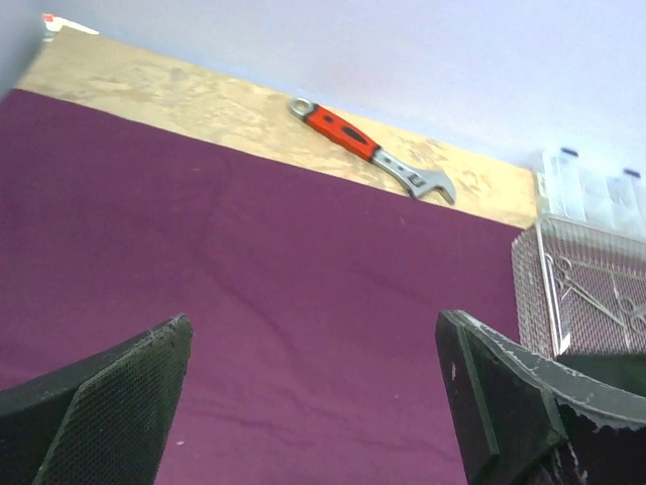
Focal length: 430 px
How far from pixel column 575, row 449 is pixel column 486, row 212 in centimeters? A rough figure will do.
57

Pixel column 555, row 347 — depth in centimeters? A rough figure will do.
44

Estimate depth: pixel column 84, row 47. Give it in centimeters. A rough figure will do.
55

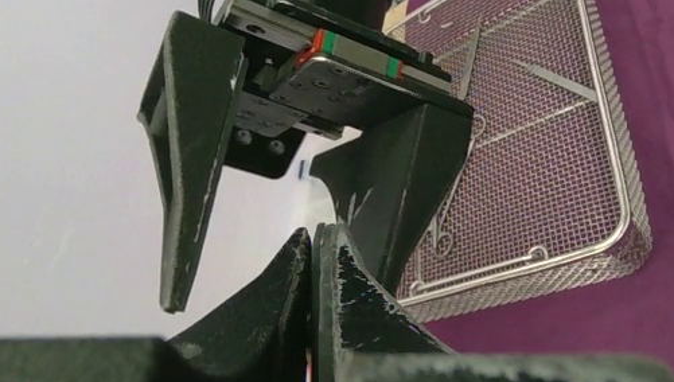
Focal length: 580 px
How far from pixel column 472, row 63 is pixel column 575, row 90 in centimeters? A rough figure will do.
15

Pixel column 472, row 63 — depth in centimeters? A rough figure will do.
65

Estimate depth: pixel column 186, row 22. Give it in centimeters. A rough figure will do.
16

